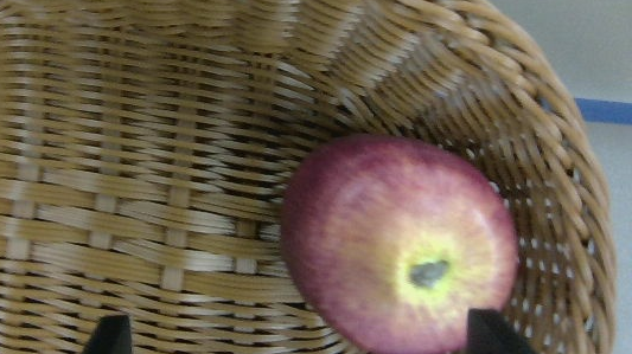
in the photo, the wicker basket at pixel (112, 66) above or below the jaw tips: above
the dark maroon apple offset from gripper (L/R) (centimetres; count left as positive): -3
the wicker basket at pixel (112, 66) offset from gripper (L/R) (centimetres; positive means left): 7
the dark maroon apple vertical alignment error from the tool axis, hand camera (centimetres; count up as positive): 2
